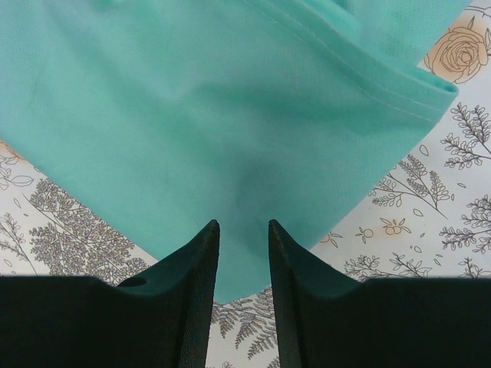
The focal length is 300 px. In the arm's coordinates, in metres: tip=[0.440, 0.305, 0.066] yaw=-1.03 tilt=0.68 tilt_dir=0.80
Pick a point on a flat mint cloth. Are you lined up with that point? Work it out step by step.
Flat mint cloth: pixel (192, 115)
Where the gripper would land if lowered straight down: (256, 205)
Gap right in the picture ≈ -0.037 m
Gap up in the picture ≈ 0.054 m
Picture right, in the arm's axes = (cos(yaw), sin(yaw)) = (cos(-1.03), sin(-1.03)) = (0.515, -0.857)
Picture up, in the arm's axes = (-sin(yaw), cos(yaw)) = (0.857, 0.515)
Move = gap right * picture right + gap up * picture up = -0.037 * (0.515, -0.857) + 0.054 * (0.857, 0.515) = (0.027, 0.060) m
Target = tip + move = (0.440, 0.305) + (0.027, 0.060) = (0.467, 0.365) m
Distance to move = sqrt(0.027^2 + 0.060^2) = 0.066 m
Lined up (within 0.02 m)? 0.066 >= 0.02, so no
